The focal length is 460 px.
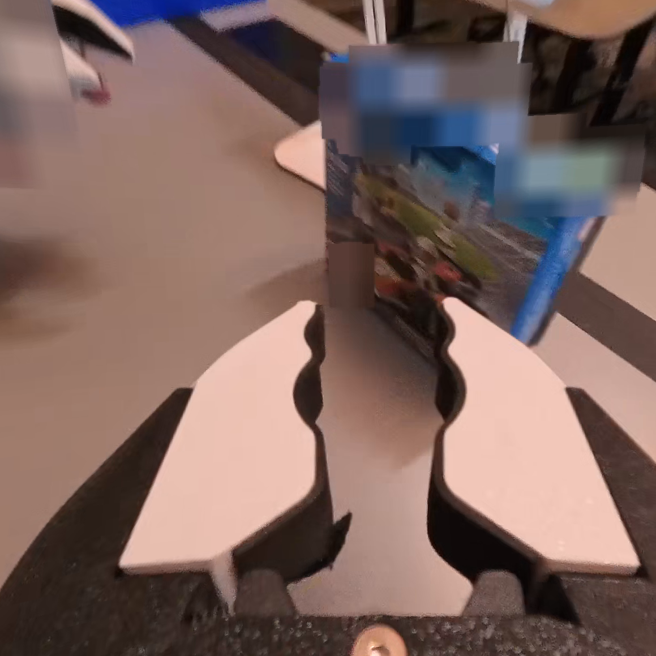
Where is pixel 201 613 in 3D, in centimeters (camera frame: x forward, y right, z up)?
(6.2, -1.6, -3.8)

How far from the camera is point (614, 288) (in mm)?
318

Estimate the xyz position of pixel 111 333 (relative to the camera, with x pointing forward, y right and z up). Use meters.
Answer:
(0.322, -0.141, -0.004)

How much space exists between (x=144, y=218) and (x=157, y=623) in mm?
383

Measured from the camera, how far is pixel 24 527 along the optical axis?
0.807 feet

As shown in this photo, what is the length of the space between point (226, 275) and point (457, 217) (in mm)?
200

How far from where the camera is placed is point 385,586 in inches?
8.38

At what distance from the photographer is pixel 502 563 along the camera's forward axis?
0.206 ft

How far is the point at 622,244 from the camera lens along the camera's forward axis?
0.347 m

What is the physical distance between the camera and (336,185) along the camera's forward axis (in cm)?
28.1

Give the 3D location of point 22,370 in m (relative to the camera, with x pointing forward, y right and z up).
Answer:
(0.308, -0.187, -0.027)

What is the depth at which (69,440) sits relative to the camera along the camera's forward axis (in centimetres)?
27.5

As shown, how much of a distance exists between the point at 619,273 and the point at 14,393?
1.377 ft

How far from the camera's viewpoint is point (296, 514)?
69 mm

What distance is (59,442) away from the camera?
27.5 cm
